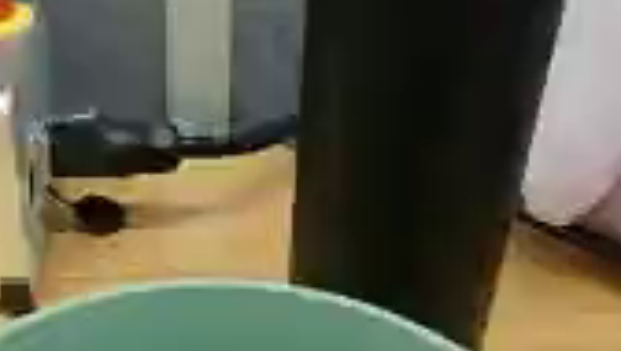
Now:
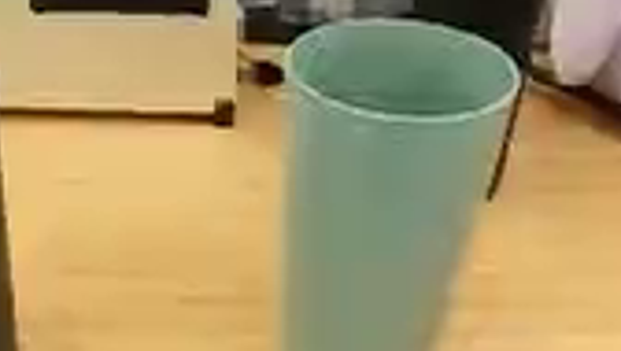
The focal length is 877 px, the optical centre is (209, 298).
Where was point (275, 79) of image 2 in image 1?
[109, 223]
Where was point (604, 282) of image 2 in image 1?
out of view
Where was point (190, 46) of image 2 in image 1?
out of view
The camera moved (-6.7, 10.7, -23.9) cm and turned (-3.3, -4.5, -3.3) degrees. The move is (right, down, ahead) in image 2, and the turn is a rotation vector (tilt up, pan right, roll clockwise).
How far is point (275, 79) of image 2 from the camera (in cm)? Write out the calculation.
Same point in image 1: (109, 223)
Lens distortion: small
Corrected for the turn = (109, 223) rotated by (3.3, 4.5, 3.3) degrees = (184, 169)
Shift in x = 184 − 275 = -91 px
Pixels from centre = 184 − 209 = -25 px
Depth = (focal length × move right − pixels from centre × move ahead) / shift = (877 × (-6.7) − (-25) × (-23.9)) / (-91) = (-5875.9 − 597.5) / (-91) = -6473.4 / (-91) = 71.1 cm
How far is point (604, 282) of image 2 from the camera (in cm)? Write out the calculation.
Same point in image 1: out of view, so can't triangulate
Depth by eye ≈ 50.9 cm
